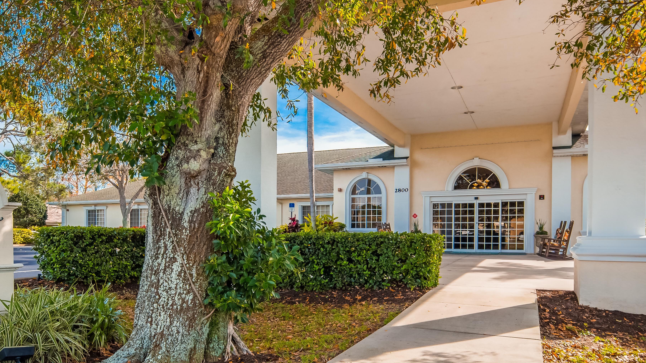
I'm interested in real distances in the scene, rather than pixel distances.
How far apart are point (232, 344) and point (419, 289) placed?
429 cm

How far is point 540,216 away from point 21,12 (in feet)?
52.9

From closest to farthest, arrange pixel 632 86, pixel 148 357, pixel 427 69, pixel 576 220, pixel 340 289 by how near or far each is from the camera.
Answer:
pixel 148 357 → pixel 632 86 → pixel 340 289 → pixel 427 69 → pixel 576 220

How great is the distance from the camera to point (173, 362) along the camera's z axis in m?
4.04

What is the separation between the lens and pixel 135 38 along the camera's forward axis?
486cm

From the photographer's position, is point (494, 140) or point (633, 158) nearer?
point (633, 158)

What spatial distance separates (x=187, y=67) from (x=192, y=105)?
0.40 m

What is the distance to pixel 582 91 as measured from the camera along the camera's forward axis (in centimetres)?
1155

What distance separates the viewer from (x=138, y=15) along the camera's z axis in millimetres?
4335

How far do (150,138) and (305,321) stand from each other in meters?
3.29

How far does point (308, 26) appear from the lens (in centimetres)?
444

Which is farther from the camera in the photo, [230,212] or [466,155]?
[466,155]

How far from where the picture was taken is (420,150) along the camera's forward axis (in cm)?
1888

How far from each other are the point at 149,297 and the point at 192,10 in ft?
7.93

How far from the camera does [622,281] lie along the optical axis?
6386mm

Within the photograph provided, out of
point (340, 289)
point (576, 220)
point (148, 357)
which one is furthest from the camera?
point (576, 220)

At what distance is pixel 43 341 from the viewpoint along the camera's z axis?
4374mm

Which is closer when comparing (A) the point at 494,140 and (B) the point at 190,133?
(B) the point at 190,133

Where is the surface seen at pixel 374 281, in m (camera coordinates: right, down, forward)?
(0.83, 1.60, 8.13)

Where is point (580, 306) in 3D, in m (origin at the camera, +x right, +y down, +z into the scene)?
(3.32, 1.60, 6.63)

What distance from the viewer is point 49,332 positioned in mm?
4409

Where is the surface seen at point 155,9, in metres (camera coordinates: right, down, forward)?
(-1.41, -1.45, 3.99)

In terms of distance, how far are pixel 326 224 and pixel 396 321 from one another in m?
6.25
